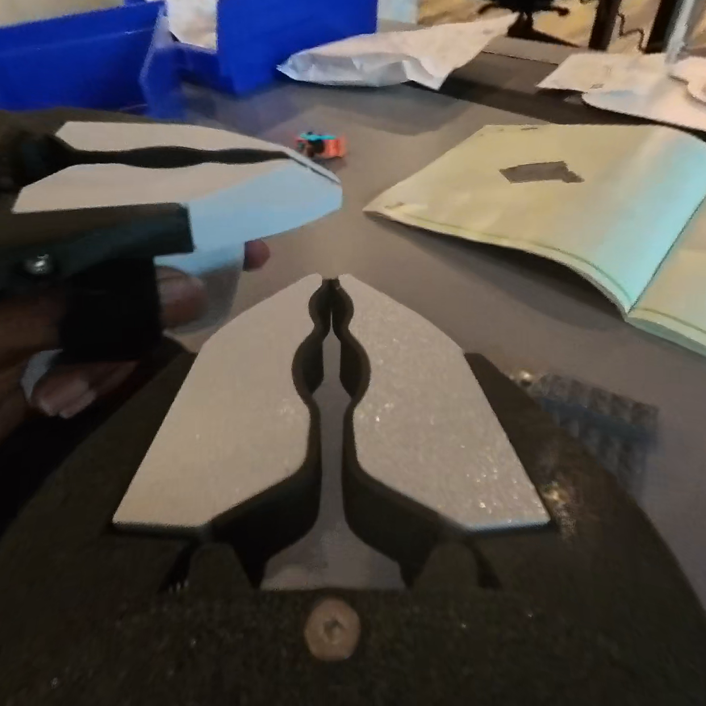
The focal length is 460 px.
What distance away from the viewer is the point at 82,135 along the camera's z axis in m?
0.137

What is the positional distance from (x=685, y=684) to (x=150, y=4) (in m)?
0.644

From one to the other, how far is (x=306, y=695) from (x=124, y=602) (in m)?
0.025

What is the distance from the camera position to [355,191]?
36.2cm

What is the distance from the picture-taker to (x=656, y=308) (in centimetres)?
25.2

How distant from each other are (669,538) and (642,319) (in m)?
0.112

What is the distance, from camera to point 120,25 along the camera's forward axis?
18.60 inches

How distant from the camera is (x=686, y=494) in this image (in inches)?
7.69

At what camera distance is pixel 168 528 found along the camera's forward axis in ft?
0.214

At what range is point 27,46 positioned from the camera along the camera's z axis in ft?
1.513

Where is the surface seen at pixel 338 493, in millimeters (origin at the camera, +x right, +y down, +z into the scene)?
(-7, 59, 205)

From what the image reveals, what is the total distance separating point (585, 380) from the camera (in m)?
0.232

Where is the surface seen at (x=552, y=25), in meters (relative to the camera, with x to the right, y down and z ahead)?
(1.179, -1.960, 2.592)

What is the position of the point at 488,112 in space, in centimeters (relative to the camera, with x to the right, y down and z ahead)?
(13.2, -23.9, 43.5)

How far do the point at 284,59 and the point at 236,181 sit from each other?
53.3 cm

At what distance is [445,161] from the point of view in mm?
375
